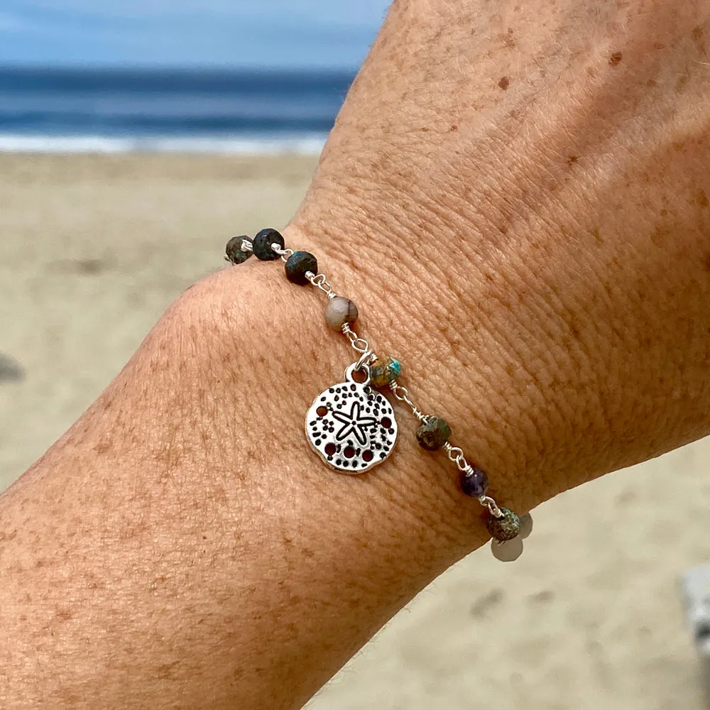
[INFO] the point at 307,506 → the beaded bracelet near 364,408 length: 1.7 cm.
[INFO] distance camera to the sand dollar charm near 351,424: 17.5 cm.
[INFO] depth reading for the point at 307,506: 17.3 cm.
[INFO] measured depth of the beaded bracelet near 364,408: 17.7 cm.
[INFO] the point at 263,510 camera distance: 17.1 cm.
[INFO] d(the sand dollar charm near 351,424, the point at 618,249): 4.7 cm.
